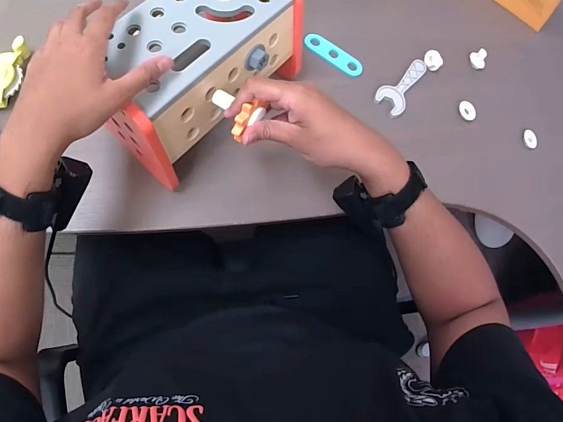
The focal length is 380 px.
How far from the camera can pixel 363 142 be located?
0.344 meters

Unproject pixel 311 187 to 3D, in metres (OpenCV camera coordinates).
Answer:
(0.040, -0.030, 0.500)

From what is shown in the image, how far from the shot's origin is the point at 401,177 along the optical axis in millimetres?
355

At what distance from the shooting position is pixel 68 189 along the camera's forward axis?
0.309 meters

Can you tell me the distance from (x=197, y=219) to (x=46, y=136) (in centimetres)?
24.0

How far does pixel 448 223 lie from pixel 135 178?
0.381 metres

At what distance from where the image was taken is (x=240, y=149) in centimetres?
49.7

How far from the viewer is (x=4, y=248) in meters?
0.251

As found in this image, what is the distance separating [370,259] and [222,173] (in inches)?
10.20

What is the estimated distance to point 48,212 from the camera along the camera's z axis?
277mm

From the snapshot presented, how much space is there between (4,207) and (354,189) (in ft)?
1.127

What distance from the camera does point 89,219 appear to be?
43.2cm

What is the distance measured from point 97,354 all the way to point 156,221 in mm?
192

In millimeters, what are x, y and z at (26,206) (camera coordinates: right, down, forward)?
(-199, 3, 254)

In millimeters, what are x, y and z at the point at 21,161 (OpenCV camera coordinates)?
(-201, -34, 246)

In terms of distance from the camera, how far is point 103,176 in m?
0.454

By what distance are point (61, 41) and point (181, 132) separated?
158 mm

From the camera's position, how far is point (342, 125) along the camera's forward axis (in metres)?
0.339
